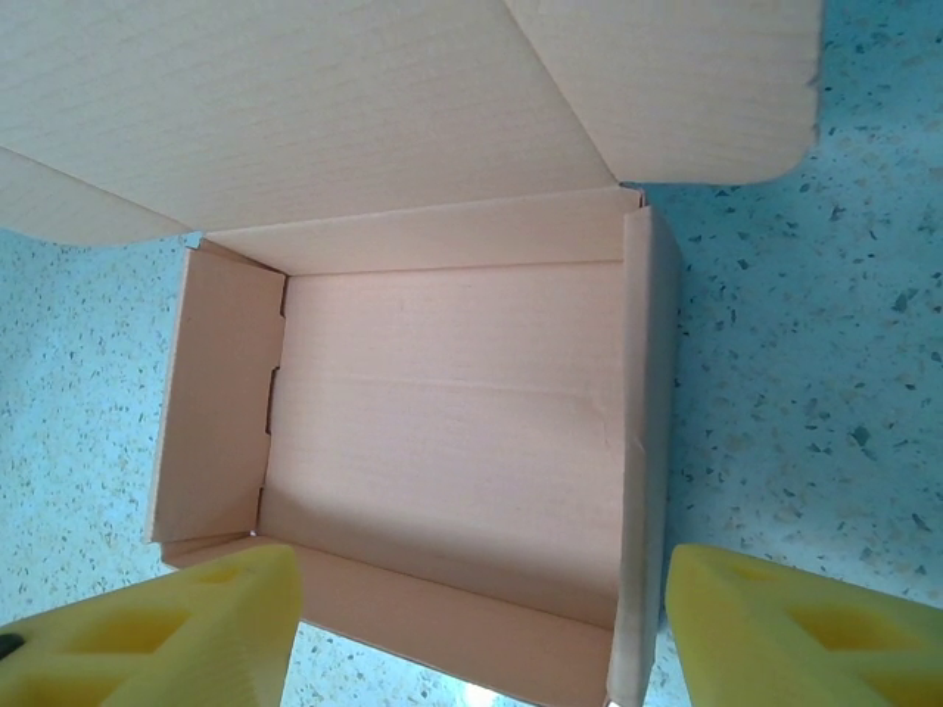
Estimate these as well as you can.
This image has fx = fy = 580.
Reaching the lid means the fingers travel 0 cm right, 6 cm up and 4 cm forward.
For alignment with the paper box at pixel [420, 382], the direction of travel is left.
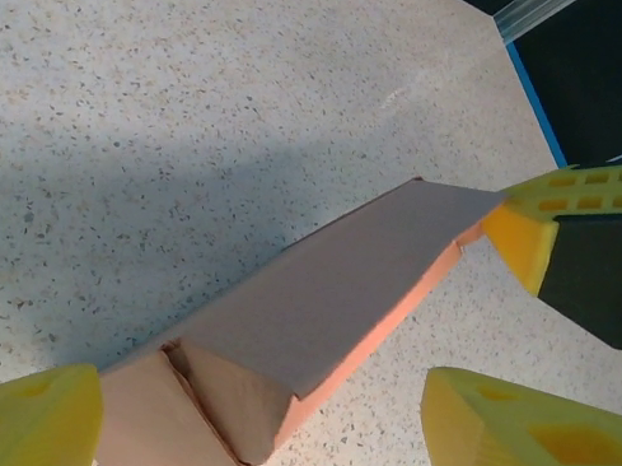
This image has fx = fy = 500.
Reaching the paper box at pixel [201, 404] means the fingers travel 2 cm left, 4 cm down and 3 cm forward.
